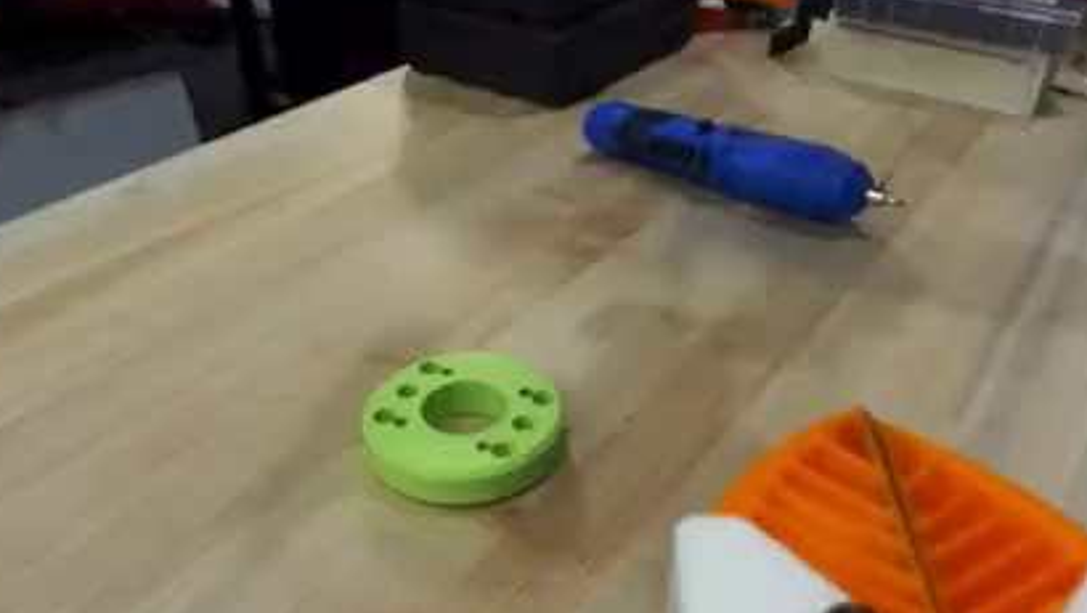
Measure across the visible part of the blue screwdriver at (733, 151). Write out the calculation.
True span ≈ 4.4 cm
Opposite edges: (723, 194), (740, 127)
Span in pixels = √((740 - 723)² + (194 - 127)²) = 69 px
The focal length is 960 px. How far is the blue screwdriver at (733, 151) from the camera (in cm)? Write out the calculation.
Depth = focal length · true span / span in pixels = 960 · 4.4 / 69 = 61.2 cm
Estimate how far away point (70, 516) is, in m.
0.396
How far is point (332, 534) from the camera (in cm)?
39.4
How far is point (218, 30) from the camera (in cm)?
302.3
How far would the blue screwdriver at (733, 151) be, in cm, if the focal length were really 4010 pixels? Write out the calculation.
Depth = focal length · true span / span in pixels = 4010 · 4.4 / 69 = 255.7 cm
